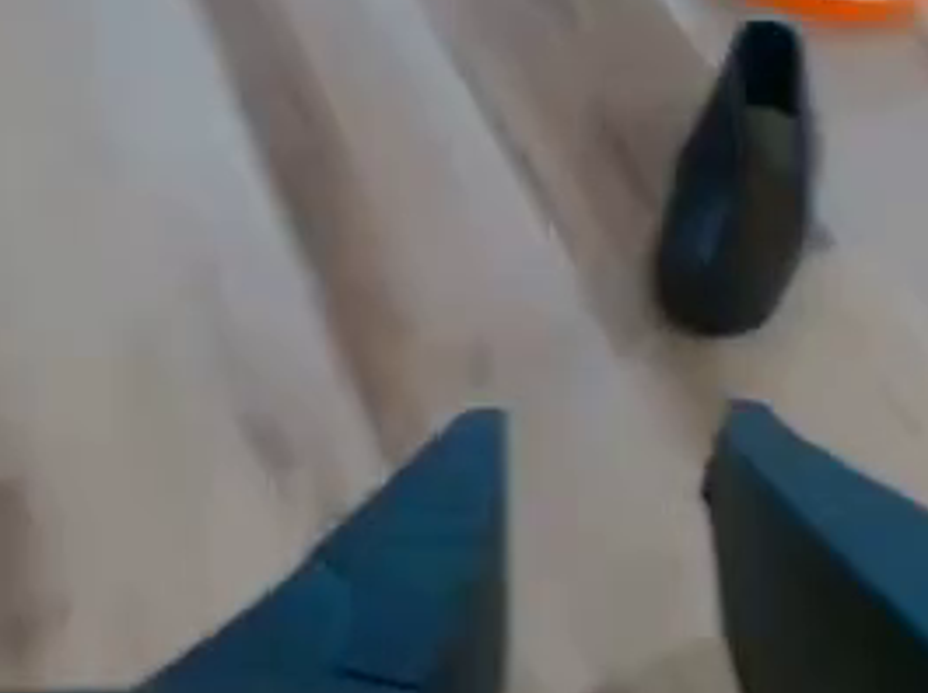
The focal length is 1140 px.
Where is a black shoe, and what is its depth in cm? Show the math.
Position in the image: (740, 208)
Opposite edges: (708, 335), (786, 26)
Apparent size = √((786 − 708)² + (335 − 26)²) = 319 px
Actual size ≈ 5.7 cm
Distance from the camera = focal length × actual size / apparent size = 1140 × 5.7 / 319 = 20.4 cm
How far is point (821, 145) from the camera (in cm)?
21.2
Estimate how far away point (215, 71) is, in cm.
23.6
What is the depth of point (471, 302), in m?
0.201
